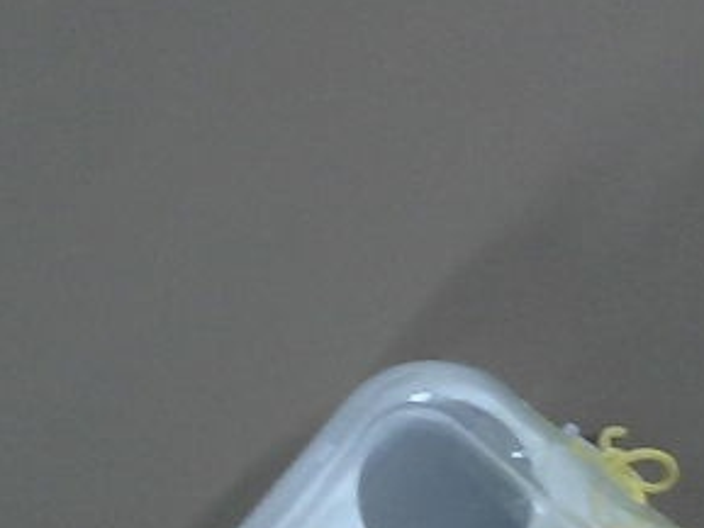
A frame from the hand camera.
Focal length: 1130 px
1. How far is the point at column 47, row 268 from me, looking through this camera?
approximately 335 mm
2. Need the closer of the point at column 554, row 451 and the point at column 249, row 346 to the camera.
the point at column 554, row 451
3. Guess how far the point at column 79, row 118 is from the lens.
approximately 342 mm
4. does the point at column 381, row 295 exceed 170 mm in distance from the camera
yes
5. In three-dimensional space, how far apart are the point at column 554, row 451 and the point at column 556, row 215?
approximately 70 mm
